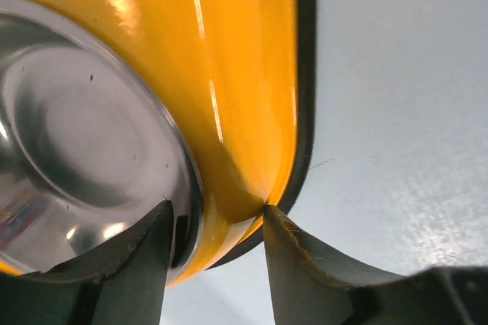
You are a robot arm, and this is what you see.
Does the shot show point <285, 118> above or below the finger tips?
above

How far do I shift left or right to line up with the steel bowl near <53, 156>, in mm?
91 mm left

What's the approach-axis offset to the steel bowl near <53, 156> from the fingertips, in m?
approx. 0.034 m

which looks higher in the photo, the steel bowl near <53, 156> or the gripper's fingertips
the steel bowl near <53, 156>

